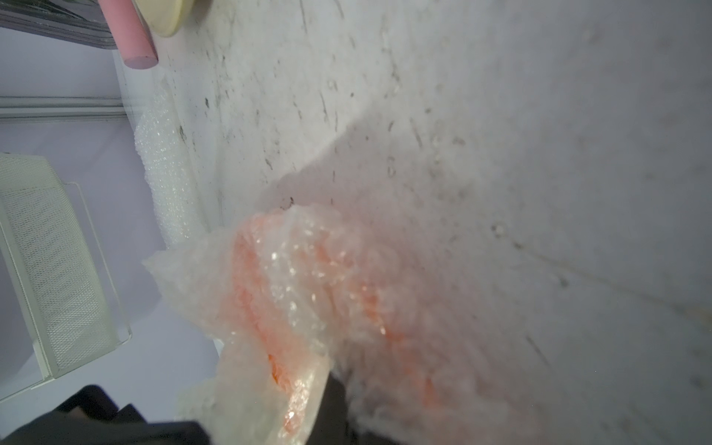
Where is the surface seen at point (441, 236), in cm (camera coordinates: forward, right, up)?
(6.6, 2.4, -0.4)

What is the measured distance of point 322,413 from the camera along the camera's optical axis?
65 millimetres

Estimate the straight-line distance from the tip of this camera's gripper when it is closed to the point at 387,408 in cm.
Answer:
3.0

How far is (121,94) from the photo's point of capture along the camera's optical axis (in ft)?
1.84

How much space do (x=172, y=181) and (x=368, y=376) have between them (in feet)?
1.17

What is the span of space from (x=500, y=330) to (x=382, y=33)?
0.07 m

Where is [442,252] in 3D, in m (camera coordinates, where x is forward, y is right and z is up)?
(0.067, 0.025, -0.008)

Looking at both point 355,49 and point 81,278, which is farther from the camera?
point 81,278

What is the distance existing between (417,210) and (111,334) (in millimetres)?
620

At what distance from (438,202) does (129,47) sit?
29.6cm

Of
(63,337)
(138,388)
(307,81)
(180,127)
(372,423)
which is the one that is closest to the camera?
(372,423)

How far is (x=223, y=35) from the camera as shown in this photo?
0.13m

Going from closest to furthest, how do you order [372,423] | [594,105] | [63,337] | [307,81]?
[594,105], [372,423], [307,81], [63,337]

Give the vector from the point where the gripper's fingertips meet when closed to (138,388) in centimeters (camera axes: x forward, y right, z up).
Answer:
(40.4, -42.7, -26.7)

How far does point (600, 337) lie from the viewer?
4.8 centimetres

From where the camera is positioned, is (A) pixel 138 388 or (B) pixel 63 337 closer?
(B) pixel 63 337

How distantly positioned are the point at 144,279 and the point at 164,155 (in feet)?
1.22

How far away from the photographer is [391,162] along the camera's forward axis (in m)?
0.07

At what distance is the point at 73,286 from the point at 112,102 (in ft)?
1.26

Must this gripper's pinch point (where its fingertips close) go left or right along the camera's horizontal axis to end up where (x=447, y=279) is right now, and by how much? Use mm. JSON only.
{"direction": "right", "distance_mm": 26}

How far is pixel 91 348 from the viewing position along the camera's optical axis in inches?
16.38

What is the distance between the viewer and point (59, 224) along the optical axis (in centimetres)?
42.1

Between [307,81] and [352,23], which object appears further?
[307,81]

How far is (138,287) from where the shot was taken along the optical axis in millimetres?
534

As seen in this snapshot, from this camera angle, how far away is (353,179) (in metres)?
0.08

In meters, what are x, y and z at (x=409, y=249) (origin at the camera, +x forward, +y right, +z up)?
(0.075, 0.017, -0.008)

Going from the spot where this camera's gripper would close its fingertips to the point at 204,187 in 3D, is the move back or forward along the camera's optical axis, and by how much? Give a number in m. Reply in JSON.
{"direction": "forward", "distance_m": 0.145}
